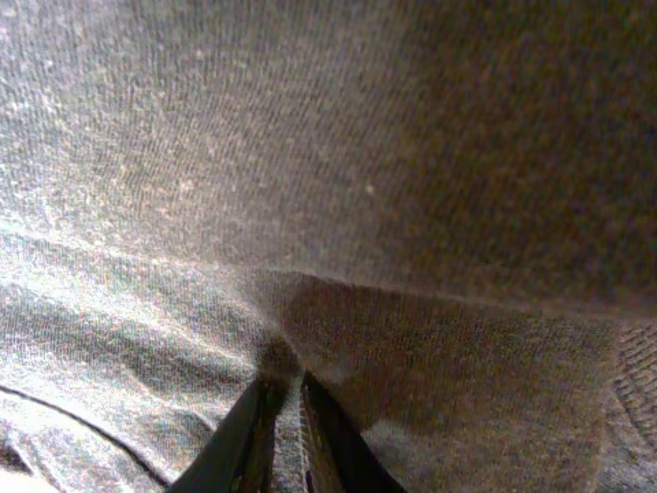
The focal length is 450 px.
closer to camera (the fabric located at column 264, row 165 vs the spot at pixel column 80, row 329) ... The fabric located at column 264, row 165.
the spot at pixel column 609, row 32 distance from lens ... 2.2 inches.
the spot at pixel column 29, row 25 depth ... 2.7 inches.
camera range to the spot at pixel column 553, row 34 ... 2.3 inches.
